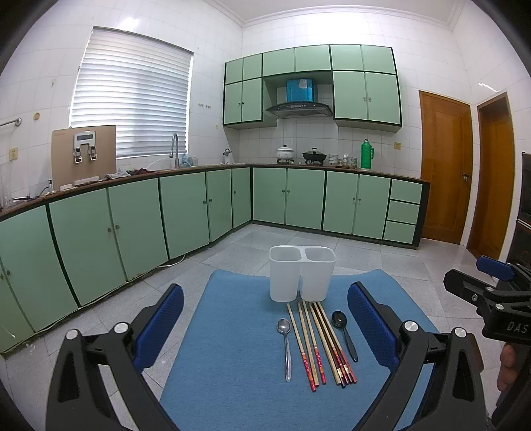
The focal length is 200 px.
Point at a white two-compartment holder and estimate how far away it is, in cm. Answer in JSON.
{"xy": [290, 262], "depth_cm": 42.7}
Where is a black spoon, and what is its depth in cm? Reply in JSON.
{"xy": [338, 316], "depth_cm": 39.9}
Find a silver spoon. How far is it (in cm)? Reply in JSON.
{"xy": [282, 327], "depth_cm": 38.8}
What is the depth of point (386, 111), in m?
1.68
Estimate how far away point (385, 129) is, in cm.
200.9
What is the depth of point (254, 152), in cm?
303.2
